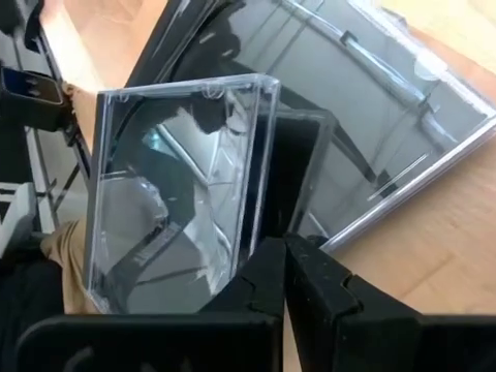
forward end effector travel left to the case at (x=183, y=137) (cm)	4
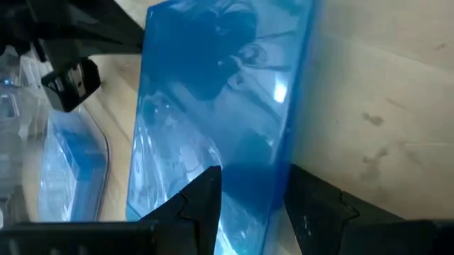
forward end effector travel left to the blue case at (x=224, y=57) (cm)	2
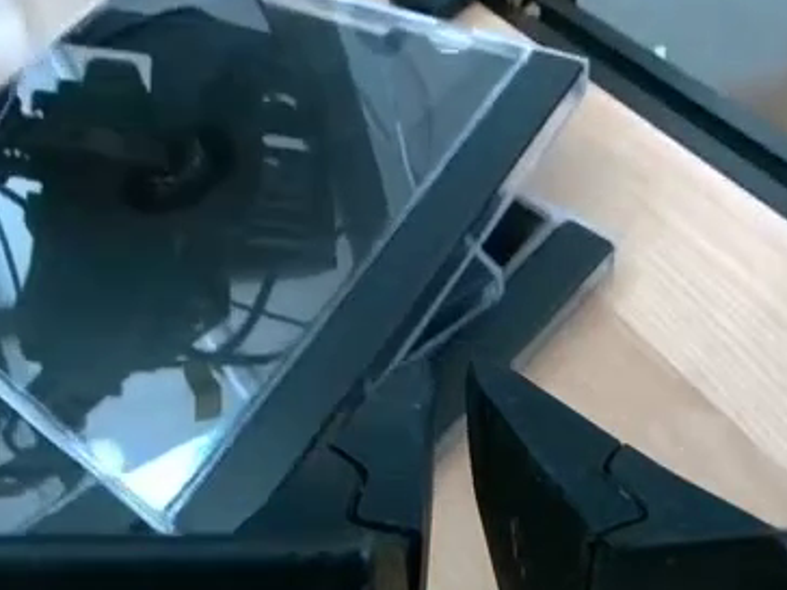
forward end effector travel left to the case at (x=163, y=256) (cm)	5
